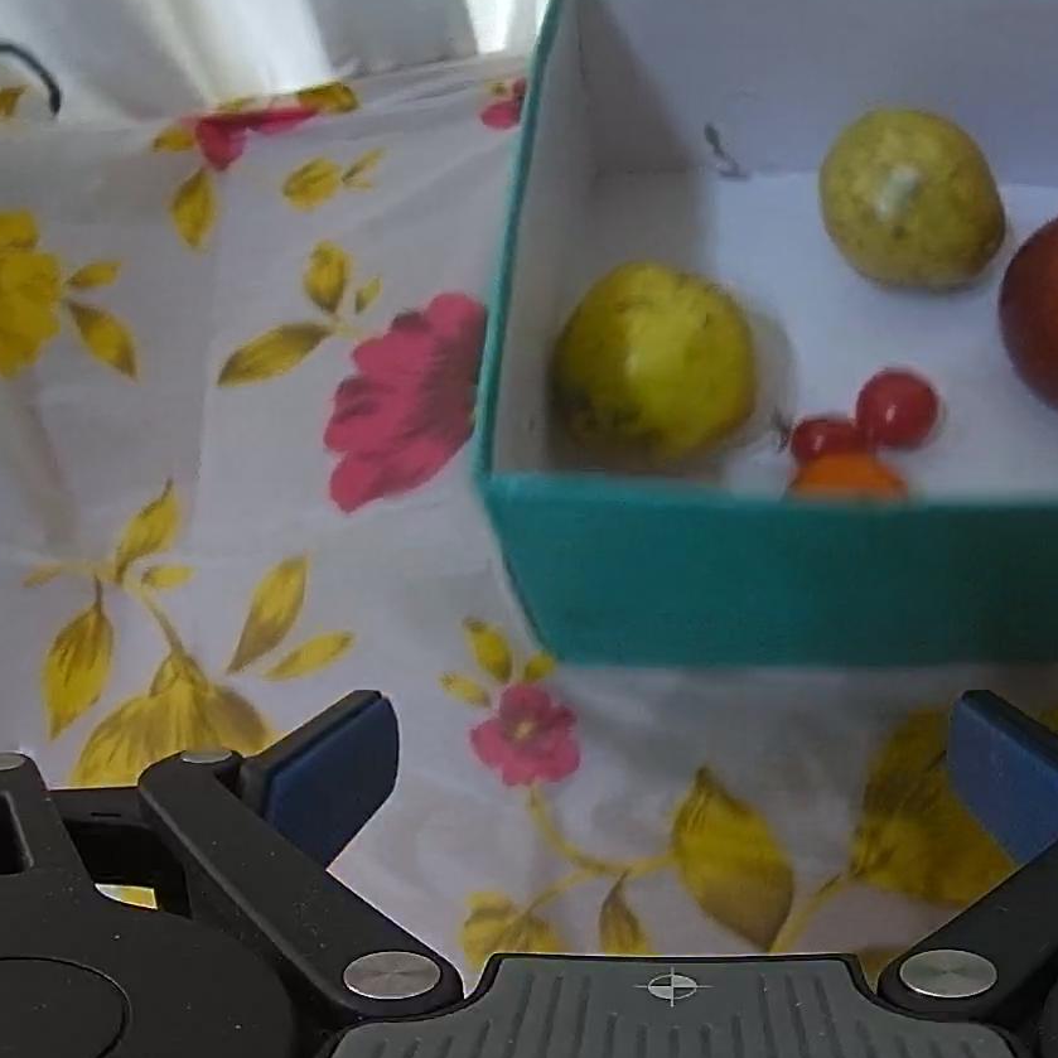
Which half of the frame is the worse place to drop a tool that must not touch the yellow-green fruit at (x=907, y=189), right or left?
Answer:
Right
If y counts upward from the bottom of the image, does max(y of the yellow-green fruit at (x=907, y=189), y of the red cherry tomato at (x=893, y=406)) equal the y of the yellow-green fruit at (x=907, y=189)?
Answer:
Yes
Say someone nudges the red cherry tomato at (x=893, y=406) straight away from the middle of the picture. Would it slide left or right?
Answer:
Right
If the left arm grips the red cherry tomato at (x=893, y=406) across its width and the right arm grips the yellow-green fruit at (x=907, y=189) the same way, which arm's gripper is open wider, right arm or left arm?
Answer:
Right arm
